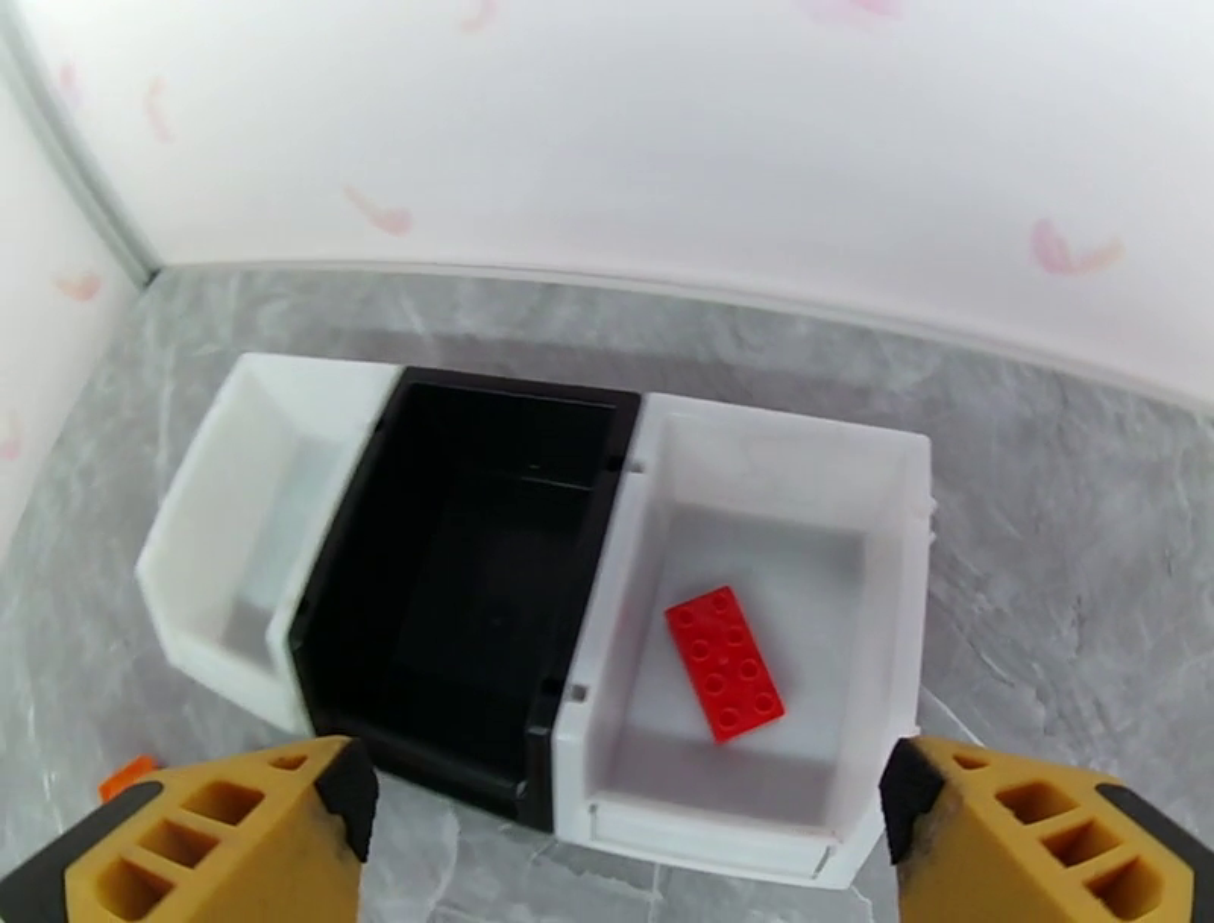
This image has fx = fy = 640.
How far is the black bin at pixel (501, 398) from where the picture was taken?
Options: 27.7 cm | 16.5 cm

27.7 cm

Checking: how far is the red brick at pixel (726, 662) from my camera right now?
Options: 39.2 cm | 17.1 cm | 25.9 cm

25.9 cm

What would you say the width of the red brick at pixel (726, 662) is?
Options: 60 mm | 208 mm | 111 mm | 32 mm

32 mm

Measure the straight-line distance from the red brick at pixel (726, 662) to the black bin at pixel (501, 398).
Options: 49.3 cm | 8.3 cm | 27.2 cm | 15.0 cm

15.0 cm

